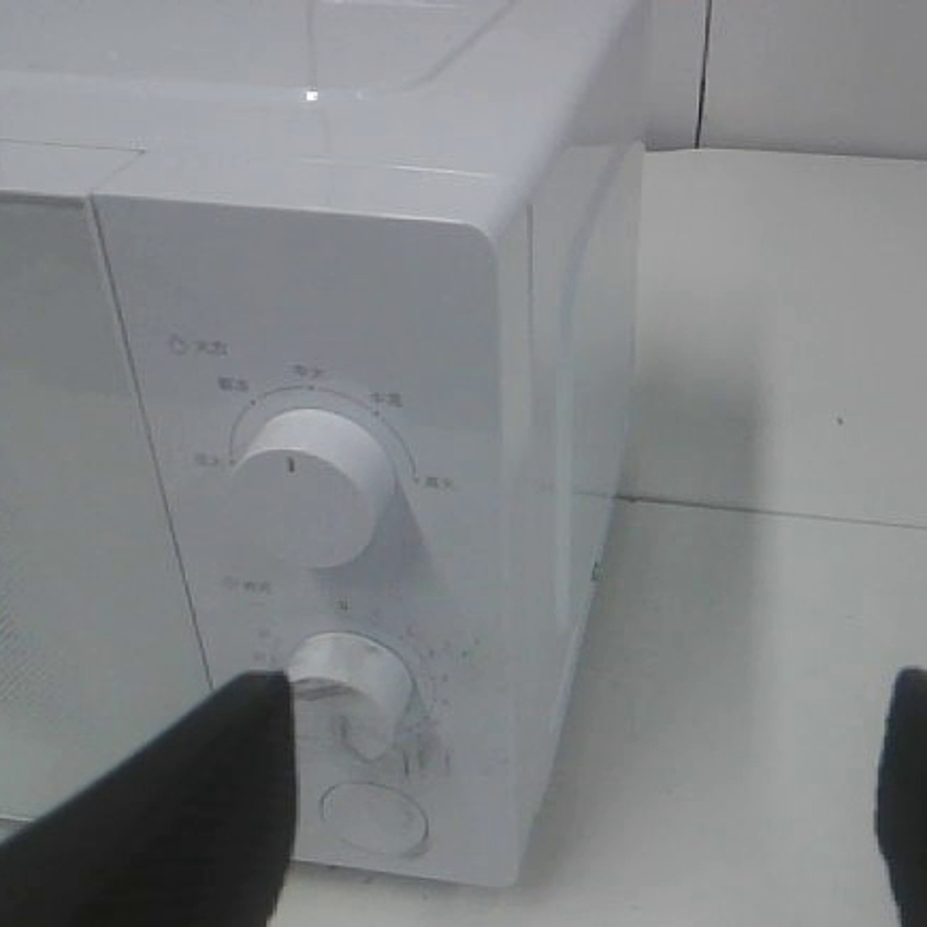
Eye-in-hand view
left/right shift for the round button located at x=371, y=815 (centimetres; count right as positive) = -6.7
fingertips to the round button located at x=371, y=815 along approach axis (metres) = 0.185
